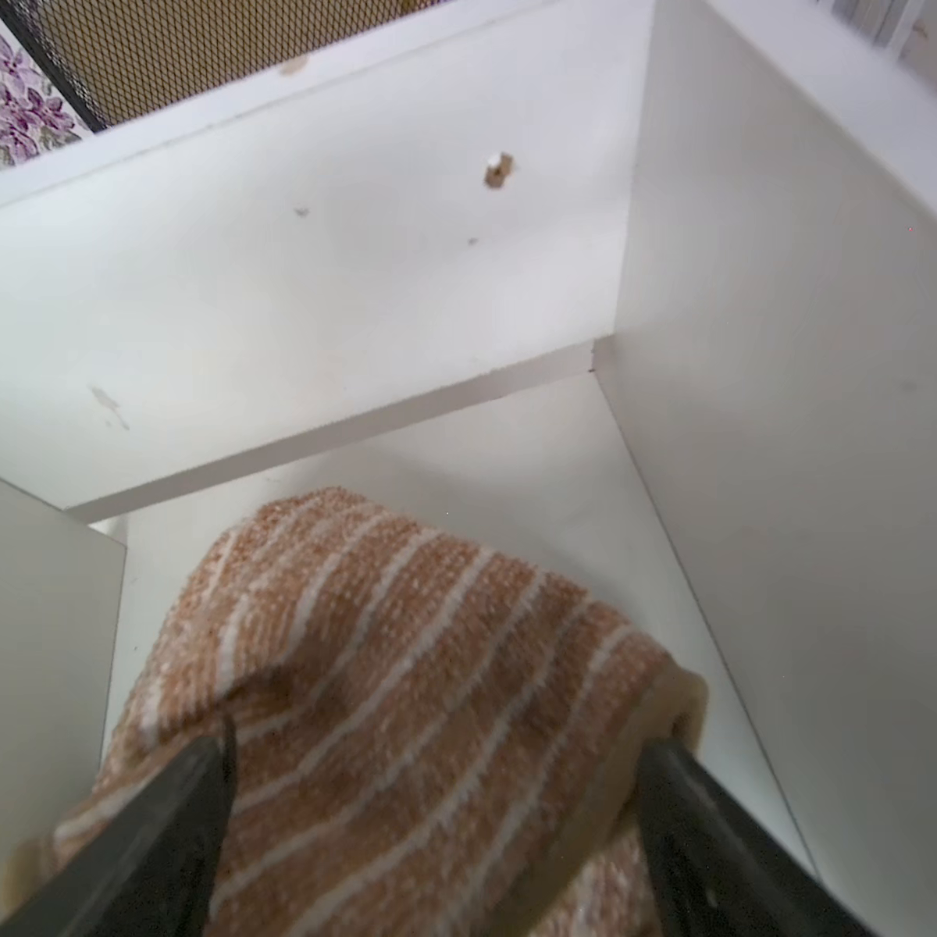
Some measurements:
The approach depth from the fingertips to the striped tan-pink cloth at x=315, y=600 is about 2.8 cm.
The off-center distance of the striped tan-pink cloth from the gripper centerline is 2.4 cm to the left.
